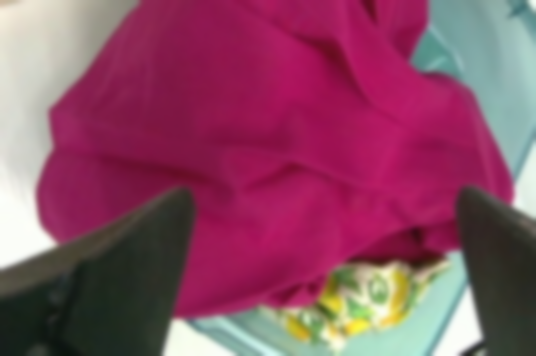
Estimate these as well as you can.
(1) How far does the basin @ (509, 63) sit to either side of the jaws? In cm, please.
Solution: 17.4 centimetres right.
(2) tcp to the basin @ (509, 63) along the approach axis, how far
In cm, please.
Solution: Close to 25.0 centimetres.
